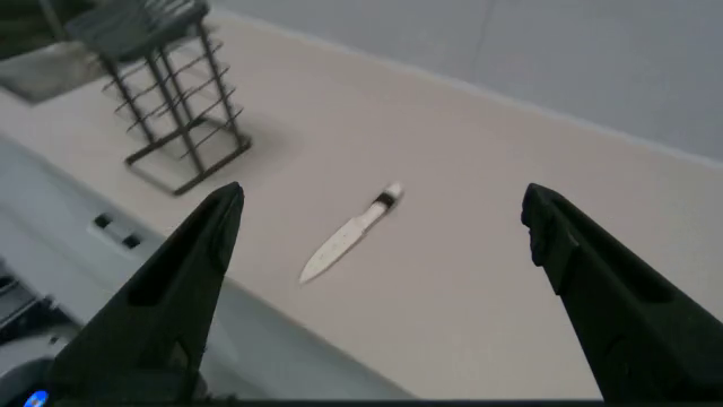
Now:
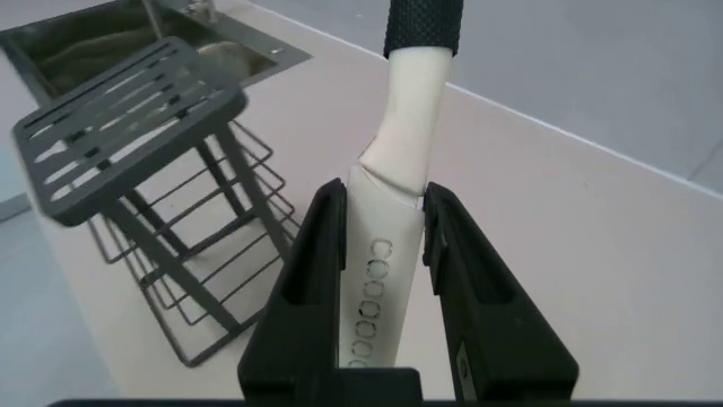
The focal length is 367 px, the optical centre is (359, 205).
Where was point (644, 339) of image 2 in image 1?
[434, 131]
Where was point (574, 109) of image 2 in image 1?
[392, 29]
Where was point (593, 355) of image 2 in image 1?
[409, 142]
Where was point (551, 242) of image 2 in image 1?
[385, 100]
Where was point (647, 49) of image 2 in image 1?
out of view
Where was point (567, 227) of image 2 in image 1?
[393, 91]
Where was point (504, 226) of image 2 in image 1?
[357, 97]
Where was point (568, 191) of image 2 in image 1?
[393, 74]
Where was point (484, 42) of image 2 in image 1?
out of view
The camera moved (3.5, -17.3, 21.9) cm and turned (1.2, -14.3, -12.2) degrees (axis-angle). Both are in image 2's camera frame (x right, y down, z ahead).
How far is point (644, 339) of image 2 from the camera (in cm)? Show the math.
In image 1: (434, 131)
Lens distortion: small
Without the rotation = (434, 131) rotated by (-1.2, 14.3, 12.2) degrees = (551, 162)
Parallax in y = 162 - 339 = -177 px
Pixels from centre = 162 - 205 = -43 px
Depth = (focal length × move down - pixels from centre × move ahead) / parallax = (367 × (-17.3) - (-43) × 21.9) / (-177) = (-6349.1 - (-941.7)) / (-177) = -5407.4 / (-177) = 30.6 cm
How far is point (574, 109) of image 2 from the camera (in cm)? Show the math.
In image 1: (392, 29)
Lens distortion: small
Without the rotation = (392, 29) rotated by (-1.2, 14.3, 12.2) degrees = (526, 48)
Parallax in y = 48 - 109 = -61 px
Pixels from centre = 48 - 205 = -157 px
Depth = (focal length × move down - pixels from centre × move ahead) / parallax = (367 × (-17.3) - (-157) × 21.9) / (-61) = (-6349.1 - (-3438.3)) / (-61) = -2910.8 / (-61) = 47.7 cm
